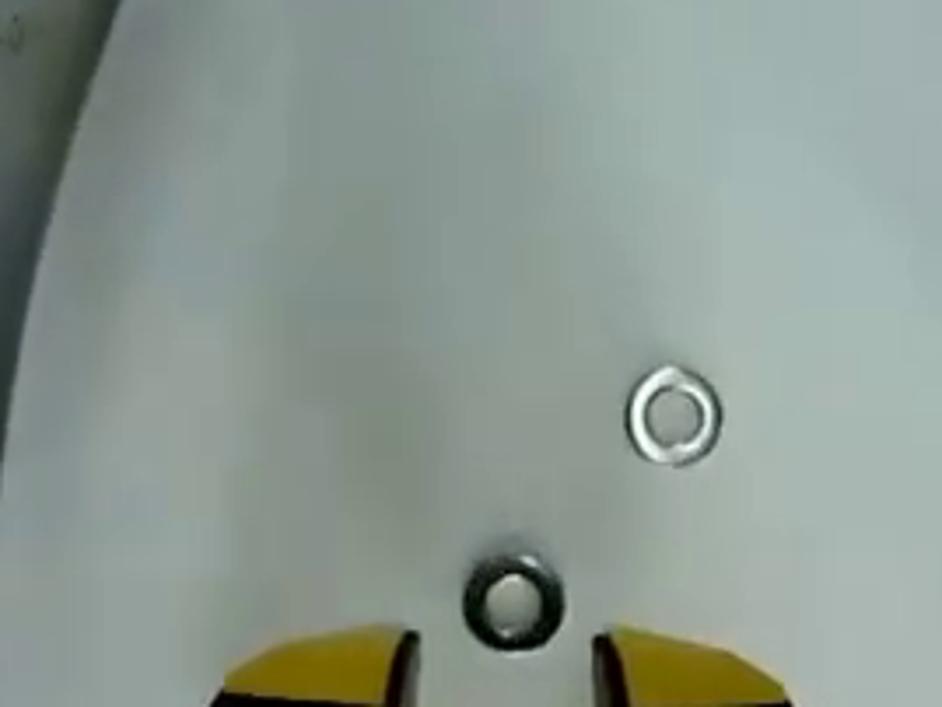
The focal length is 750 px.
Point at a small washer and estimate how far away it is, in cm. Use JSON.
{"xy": [670, 383], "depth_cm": 14.1}
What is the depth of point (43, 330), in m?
0.154
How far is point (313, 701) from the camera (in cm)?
7.9
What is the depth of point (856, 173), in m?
0.150
